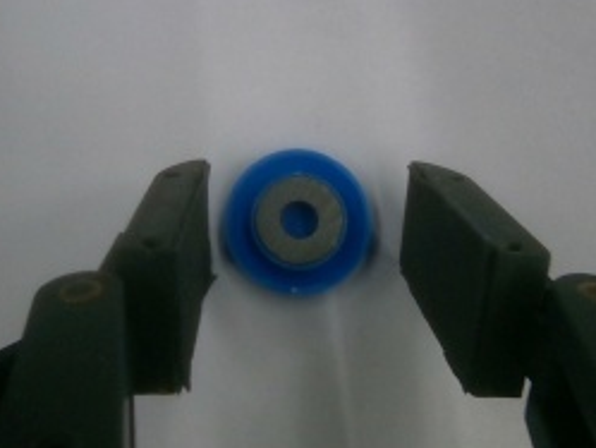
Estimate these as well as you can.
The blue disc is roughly 0.03m across.
